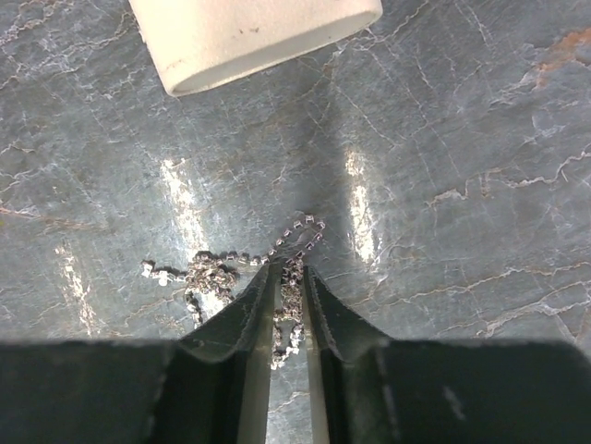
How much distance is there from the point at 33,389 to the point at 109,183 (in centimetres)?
12.8

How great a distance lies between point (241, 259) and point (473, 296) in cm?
10.0

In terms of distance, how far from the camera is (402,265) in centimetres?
15.0

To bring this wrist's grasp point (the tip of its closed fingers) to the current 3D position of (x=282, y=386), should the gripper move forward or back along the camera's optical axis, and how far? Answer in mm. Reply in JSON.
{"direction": "forward", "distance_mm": 19}

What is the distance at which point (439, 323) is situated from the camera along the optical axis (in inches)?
6.18

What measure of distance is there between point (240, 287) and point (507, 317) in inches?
4.59

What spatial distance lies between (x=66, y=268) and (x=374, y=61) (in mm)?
152

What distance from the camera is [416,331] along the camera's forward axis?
0.158 m

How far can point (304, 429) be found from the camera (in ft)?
0.571

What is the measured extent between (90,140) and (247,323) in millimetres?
103

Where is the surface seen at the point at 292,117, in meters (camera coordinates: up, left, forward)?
(0.040, 0.001, 0.136)

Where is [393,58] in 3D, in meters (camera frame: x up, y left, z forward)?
(0.059, -0.036, 0.130)

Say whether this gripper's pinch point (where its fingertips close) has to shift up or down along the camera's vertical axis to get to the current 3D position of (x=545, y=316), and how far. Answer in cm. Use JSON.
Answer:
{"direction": "down", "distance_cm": 2.0}

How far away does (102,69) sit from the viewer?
0.438ft

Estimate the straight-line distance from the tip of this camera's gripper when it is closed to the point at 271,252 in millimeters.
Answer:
11

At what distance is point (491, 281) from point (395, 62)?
0.097 metres

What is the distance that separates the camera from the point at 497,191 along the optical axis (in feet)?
0.463

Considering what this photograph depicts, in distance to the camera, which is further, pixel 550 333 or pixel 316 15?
pixel 550 333

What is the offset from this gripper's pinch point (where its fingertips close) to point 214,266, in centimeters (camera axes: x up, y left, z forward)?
(0.2, 3.1, 0.1)

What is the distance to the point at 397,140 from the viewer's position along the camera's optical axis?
137mm

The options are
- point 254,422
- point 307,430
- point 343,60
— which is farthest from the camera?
point 307,430

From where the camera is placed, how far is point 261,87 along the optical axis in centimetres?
13.4

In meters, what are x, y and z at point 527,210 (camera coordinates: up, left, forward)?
(0.005, -0.093, 0.143)

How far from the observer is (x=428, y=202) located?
143 mm

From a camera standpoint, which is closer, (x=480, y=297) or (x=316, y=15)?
(x=316, y=15)

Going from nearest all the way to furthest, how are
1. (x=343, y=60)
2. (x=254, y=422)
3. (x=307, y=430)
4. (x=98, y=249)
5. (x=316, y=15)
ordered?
(x=254, y=422), (x=316, y=15), (x=343, y=60), (x=98, y=249), (x=307, y=430)

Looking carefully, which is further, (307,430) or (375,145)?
(307,430)
